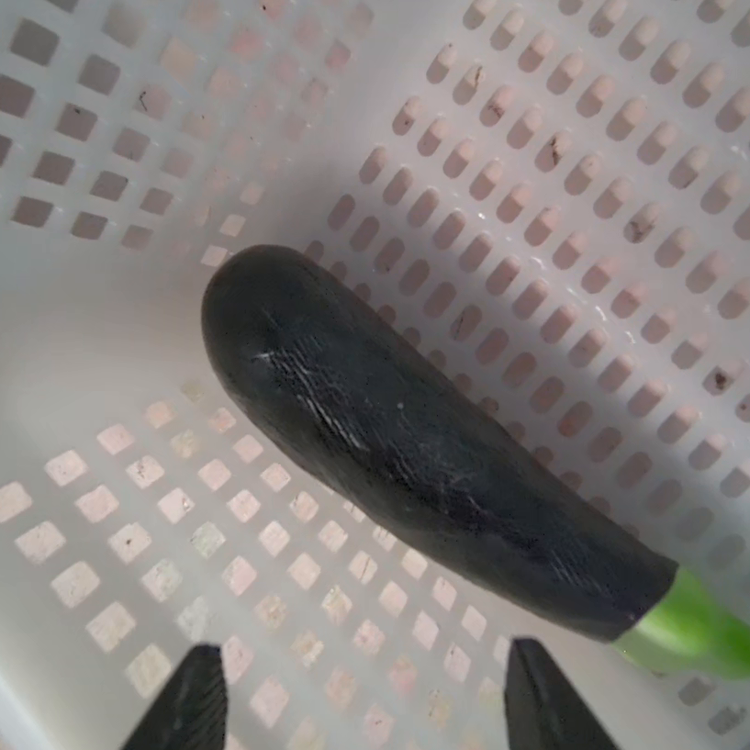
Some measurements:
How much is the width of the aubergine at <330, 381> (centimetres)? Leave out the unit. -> 3.4
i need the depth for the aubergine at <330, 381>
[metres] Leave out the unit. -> 0.153
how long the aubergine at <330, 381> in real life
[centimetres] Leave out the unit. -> 14.5
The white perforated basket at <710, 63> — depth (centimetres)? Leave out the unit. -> 15.5
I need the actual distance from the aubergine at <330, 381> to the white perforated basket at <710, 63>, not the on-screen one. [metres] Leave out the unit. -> 0.120
